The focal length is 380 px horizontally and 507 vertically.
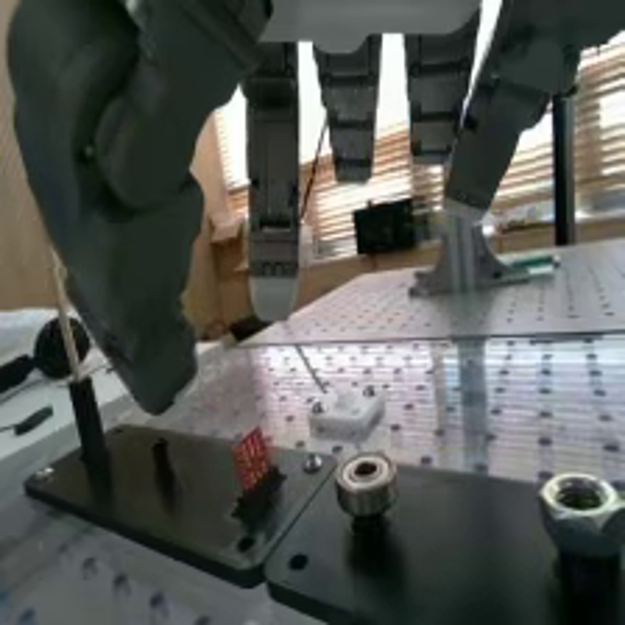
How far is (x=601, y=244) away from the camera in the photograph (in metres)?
0.577

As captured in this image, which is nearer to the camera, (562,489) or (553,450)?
(562,489)

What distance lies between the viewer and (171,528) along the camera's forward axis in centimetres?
17.1

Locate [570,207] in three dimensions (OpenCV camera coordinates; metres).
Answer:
(1.128, -0.347, 1.683)

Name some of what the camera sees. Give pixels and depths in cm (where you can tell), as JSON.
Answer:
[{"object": "thin stick", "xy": [59, 297]}, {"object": "black plate", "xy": [202, 523], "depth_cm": 17.0}, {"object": "metal bearing", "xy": [366, 481], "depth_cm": 14.1}, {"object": "PCB board", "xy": [252, 458], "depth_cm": 17.9}]

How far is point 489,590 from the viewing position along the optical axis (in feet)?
0.372

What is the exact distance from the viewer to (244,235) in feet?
11.105

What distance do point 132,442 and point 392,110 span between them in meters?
2.713

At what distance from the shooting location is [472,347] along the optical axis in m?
0.313

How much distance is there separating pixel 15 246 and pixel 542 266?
2.596 meters

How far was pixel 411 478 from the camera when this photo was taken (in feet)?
0.546

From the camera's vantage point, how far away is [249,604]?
136 mm

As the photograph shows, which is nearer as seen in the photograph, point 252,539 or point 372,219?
point 252,539

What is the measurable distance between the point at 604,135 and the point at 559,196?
695mm

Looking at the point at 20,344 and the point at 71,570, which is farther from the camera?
the point at 20,344

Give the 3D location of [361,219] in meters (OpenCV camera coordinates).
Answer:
(0.318, -0.494, 2.712)

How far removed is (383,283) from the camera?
0.670m

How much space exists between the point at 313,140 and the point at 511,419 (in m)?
3.192
